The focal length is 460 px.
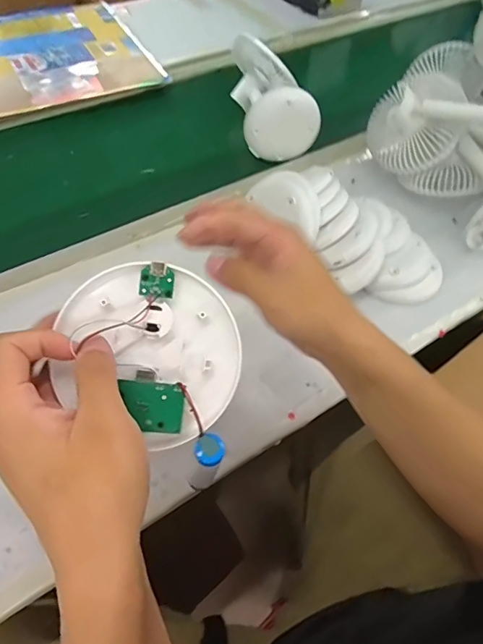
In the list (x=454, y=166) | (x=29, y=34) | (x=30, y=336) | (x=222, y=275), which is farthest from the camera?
(x=29, y=34)

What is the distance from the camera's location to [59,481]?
21.0 cm

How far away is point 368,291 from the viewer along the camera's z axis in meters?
0.561

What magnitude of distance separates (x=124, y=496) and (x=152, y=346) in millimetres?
94

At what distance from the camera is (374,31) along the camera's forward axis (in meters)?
1.066

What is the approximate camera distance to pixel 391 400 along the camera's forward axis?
0.339 meters

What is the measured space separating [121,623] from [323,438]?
0.461 metres

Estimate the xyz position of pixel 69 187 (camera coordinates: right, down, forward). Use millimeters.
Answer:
(-245, -191, 660)

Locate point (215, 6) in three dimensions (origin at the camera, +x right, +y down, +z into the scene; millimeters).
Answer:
(-60, -710, 1047)

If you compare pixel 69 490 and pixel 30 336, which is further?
pixel 30 336

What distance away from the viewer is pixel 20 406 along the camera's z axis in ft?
0.721

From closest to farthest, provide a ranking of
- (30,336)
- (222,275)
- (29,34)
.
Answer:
(30,336) < (222,275) < (29,34)

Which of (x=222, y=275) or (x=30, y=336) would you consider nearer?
(x=30, y=336)

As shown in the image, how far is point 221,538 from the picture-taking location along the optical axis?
79.9 cm

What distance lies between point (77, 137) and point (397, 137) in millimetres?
483

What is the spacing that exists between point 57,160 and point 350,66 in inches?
30.32

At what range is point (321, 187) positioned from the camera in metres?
0.535

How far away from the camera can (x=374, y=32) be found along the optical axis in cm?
106.7

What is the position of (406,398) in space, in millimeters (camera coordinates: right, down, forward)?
(120, 56, 338)

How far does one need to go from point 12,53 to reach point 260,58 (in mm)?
460

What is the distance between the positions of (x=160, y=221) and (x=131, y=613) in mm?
507

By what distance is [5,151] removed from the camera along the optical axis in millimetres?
685

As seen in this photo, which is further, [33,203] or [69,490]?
[33,203]
